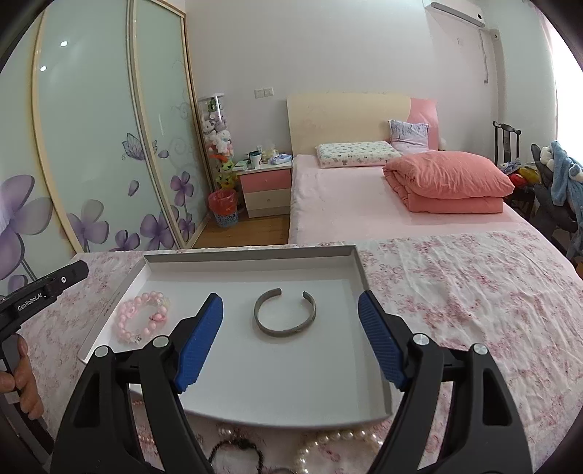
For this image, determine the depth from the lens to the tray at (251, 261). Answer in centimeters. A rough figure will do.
around 30 centimeters
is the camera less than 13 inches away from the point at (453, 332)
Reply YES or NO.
YES
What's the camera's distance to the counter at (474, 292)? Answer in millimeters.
around 212 millimeters
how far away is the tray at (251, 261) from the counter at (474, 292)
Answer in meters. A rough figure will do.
around 0.30 meters
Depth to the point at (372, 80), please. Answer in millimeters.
around 1632 millimeters
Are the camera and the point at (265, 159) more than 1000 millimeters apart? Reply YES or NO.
YES
